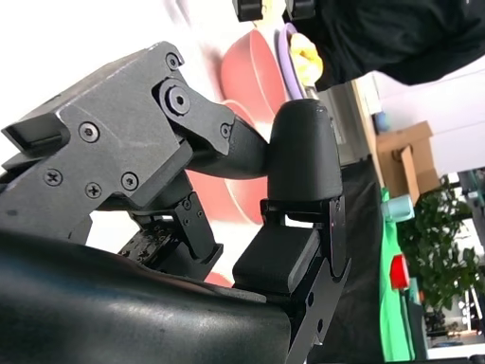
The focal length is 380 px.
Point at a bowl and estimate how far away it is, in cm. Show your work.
Location: (250, 73)
Opposite edges: (235, 43), (269, 122)
Span in the image = sqrt((269 - 235)**2 + (122 - 43)**2) = 86 px
Physical span ~ 9.4 cm
Depth = focal length * physical span / span in the image = 380 * 9.4 / 86 = 41.5 cm
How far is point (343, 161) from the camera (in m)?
2.12
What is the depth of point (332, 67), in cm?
127.6
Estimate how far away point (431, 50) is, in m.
1.26
